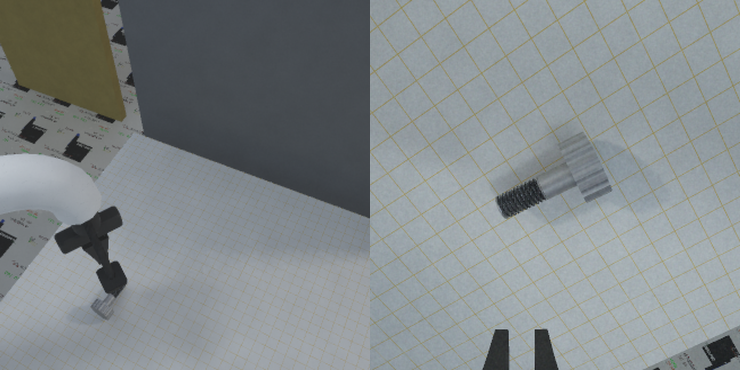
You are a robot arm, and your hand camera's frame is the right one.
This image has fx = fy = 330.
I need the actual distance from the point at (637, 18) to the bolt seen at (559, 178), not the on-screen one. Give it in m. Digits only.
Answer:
0.124
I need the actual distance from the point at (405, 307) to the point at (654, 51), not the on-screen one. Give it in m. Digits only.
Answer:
0.303
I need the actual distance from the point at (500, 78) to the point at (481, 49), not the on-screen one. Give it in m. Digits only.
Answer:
0.024
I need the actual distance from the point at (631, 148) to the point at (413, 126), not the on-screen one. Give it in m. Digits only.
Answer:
0.170
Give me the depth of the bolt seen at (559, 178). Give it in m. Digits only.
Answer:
0.234
